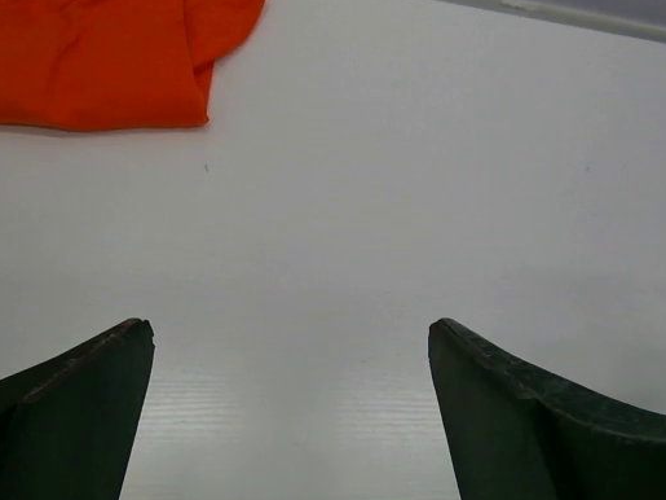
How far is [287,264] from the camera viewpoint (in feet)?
1.298

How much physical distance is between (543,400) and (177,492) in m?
0.300

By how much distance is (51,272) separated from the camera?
35.3 cm

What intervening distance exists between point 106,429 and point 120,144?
0.340 meters

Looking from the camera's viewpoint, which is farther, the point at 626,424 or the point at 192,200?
the point at 192,200

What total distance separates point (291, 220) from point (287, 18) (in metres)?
0.217

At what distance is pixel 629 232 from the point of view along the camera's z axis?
485 millimetres

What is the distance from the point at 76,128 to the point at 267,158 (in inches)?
5.97

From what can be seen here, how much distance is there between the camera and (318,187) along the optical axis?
1.408 ft

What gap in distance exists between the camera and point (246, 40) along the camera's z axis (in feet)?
1.554

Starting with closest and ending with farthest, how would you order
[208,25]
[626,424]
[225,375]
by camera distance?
[626,424] < [225,375] < [208,25]

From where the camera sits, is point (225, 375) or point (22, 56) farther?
point (22, 56)

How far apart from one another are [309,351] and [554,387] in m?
0.292

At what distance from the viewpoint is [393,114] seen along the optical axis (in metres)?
0.477

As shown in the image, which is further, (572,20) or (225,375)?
(572,20)

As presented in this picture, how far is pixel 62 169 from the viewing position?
385mm

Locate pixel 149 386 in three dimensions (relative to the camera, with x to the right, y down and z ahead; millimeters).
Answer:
(-126, 94, 338)

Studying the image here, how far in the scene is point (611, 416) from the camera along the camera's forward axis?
76 mm

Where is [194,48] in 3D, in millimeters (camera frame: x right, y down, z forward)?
(-119, -172, 434)

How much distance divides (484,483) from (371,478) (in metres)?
0.266

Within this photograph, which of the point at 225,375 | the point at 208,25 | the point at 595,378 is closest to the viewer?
the point at 225,375

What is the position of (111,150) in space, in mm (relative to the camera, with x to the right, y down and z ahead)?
(-178, -79, 401)

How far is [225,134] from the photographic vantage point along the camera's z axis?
0.430 meters
